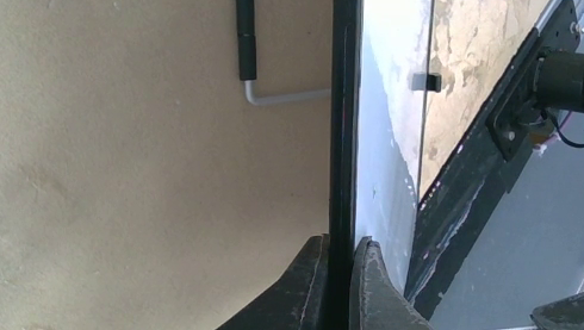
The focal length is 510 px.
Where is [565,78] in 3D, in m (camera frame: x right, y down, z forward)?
(0.285, -0.091, 0.496)

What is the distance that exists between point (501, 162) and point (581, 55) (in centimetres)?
14.0

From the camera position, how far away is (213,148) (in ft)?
1.03

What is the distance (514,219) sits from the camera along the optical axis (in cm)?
58.9

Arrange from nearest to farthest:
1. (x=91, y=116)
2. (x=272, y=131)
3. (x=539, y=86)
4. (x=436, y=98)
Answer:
(x=91, y=116), (x=272, y=131), (x=436, y=98), (x=539, y=86)

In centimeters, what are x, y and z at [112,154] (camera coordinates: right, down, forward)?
(-9.0, -0.6, 27.9)

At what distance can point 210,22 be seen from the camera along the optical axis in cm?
29.5

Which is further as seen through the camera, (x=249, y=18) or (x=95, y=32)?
(x=249, y=18)

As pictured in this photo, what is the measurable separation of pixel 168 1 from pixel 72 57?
0.184 feet

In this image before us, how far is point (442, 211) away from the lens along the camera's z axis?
0.48 m

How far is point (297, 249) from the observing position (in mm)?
379

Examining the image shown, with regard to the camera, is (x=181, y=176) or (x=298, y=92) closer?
(x=181, y=176)

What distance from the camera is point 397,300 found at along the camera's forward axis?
0.10 m

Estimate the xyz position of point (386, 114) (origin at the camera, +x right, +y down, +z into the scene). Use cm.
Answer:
(2.7, -1.4, 14.3)

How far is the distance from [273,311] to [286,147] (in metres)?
0.26

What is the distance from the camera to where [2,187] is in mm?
252

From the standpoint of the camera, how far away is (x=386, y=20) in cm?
12.9

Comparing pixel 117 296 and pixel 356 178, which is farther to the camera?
pixel 117 296

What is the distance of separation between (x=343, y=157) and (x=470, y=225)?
1.469 ft

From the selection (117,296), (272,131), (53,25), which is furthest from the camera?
(272,131)

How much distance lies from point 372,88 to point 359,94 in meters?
0.01

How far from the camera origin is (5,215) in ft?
0.84

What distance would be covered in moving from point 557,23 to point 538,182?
197 millimetres
